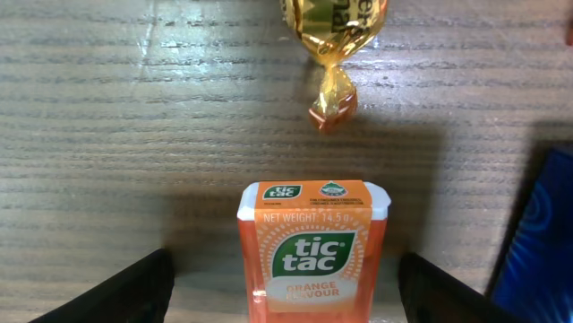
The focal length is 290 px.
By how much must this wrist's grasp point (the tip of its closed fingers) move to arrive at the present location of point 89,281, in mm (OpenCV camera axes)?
(-66, 5, 2)

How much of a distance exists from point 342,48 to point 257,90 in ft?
0.07

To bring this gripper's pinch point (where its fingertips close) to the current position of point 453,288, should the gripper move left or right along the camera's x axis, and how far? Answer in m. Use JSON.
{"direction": "right", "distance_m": 0.041}

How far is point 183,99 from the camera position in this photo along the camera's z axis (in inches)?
2.96

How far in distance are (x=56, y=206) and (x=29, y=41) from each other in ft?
0.15

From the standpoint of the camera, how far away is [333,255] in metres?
0.08

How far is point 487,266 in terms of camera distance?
0.319 feet

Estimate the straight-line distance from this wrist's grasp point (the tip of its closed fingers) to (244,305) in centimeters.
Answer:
2.1

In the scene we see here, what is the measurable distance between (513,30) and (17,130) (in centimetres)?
12.9

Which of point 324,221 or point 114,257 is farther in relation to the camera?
point 114,257

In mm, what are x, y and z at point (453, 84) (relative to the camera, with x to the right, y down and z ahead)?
(45, -20, 74)

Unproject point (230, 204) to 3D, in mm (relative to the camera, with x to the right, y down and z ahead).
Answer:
(-15, 13, 87)

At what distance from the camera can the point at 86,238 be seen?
9.1 cm

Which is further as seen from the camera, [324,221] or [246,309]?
[246,309]

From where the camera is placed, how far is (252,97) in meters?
0.07

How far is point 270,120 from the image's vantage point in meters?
0.08

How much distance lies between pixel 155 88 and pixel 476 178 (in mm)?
93

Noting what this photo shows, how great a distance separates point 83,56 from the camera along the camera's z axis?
7.0cm

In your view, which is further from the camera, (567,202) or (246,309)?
(246,309)

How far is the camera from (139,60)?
0.233ft

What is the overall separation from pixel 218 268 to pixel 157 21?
75 millimetres

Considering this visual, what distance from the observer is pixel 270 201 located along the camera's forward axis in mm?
75

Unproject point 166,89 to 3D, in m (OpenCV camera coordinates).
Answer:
(-0.029, -0.019, 0.074)

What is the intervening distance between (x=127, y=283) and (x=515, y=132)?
0.368ft
